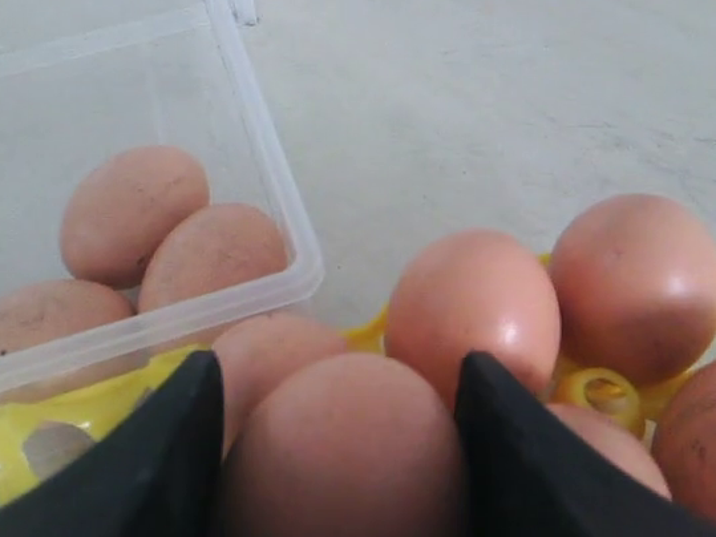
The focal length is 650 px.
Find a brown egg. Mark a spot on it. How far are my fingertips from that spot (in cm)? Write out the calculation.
Where the fingertips would meet: at (341, 398), depth ≈ 12.0 cm
Brown egg: at (344, 476), depth ≈ 8.8 cm
Forward = object depth - fingertip depth = 8.8 - 12.0 = -3.2 cm
Right of the fingertips ≈ 0.1 cm
Down from the fingertips ≈ 0.2 cm
Distance = √(forward² + right² + down²) = √((-3.2)² + 0.1² + 0.2²) = 3.2 cm
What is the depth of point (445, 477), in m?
0.094
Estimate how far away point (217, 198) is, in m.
0.278
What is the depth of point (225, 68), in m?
0.338
